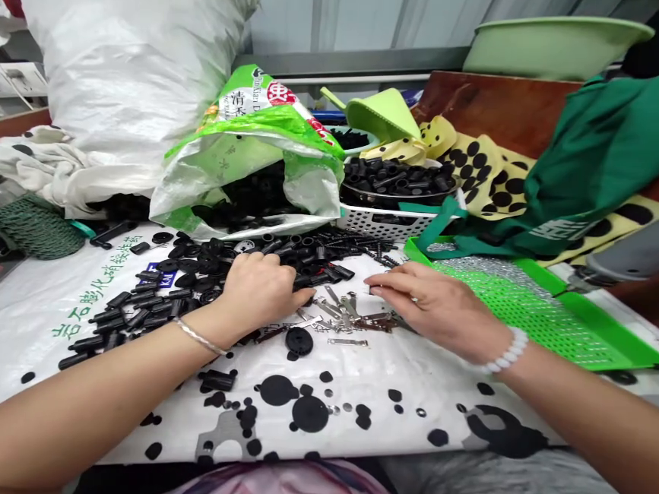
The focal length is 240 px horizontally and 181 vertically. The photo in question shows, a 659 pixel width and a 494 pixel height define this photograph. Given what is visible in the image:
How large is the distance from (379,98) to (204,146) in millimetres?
447

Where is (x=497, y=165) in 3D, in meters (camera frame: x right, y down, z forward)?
(0.260, -0.174, 0.448)

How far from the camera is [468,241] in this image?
0.437m

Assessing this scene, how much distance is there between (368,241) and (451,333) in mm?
241

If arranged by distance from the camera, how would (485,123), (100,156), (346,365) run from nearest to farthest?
(346,365)
(100,156)
(485,123)

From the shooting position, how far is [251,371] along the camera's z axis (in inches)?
9.69

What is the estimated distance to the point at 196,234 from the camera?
36.3 centimetres

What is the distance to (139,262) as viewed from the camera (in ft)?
1.134

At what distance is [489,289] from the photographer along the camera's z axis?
0.387m

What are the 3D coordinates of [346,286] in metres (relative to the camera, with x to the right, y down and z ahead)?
(0.022, 0.077, 0.365)

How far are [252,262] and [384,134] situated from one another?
2.205 ft

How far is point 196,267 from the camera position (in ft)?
1.122

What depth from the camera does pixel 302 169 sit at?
33.0cm

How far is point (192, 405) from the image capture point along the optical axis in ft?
0.678

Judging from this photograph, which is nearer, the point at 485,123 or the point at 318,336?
the point at 318,336

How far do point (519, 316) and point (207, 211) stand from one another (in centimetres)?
49.0

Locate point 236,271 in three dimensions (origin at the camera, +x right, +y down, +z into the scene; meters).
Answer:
(-0.102, 0.036, 0.243)

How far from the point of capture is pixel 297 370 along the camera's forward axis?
10.07 inches

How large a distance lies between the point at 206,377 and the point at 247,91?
0.520 meters

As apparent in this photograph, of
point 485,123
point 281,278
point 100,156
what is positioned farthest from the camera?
point 485,123

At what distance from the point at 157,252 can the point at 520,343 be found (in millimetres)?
477

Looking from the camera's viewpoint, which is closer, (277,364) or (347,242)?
(277,364)
